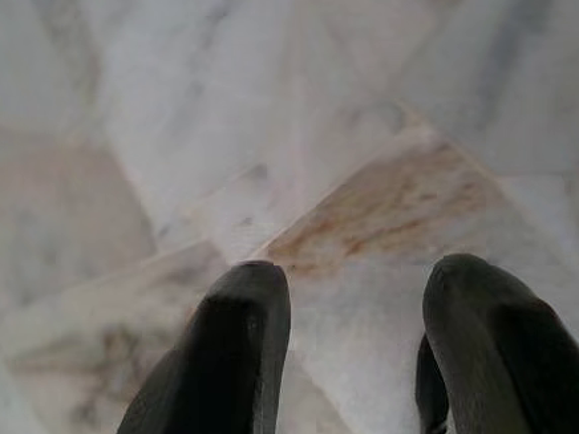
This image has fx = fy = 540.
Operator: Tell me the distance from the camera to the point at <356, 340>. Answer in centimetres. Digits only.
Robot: 66.7
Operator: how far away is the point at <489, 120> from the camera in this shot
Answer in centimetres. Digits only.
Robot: 67.0
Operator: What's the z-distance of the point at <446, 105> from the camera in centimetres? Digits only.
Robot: 68.1
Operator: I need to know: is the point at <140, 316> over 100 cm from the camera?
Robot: No
